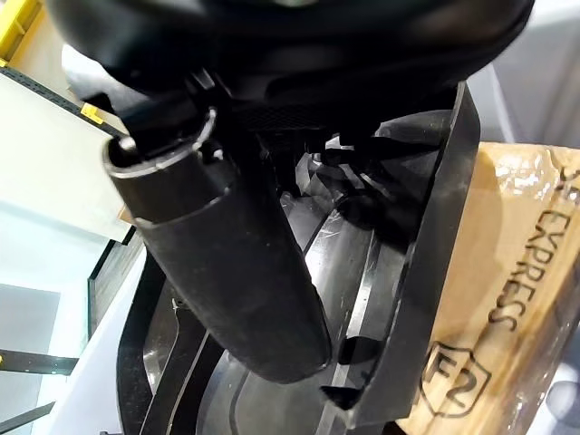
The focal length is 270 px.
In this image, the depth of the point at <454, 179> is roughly 10.3 centimeters.
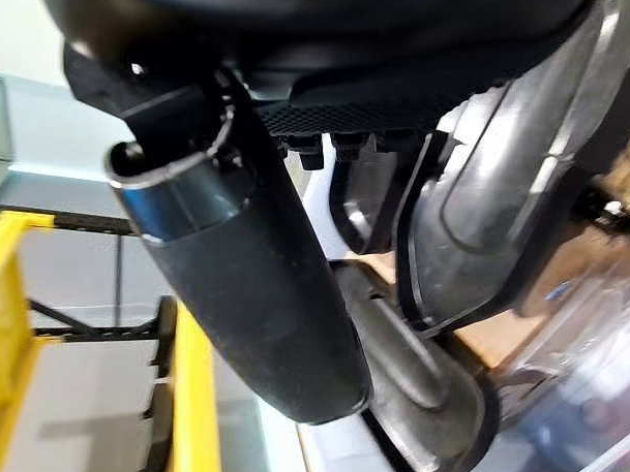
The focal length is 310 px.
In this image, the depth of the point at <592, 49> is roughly 15.0 centimeters.
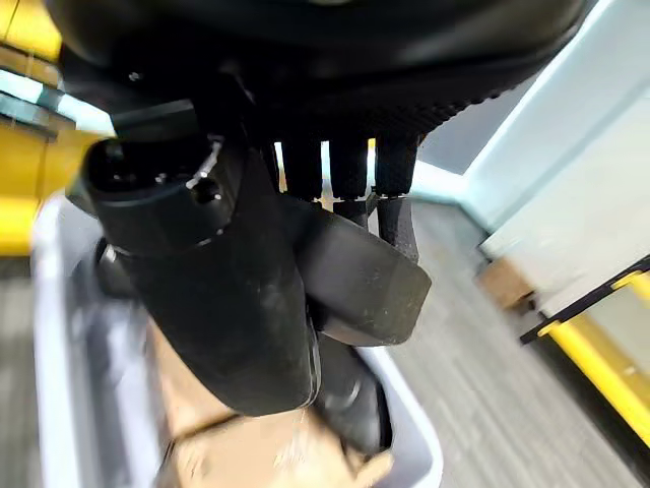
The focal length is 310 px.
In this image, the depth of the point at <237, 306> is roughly 6.5 centimeters.
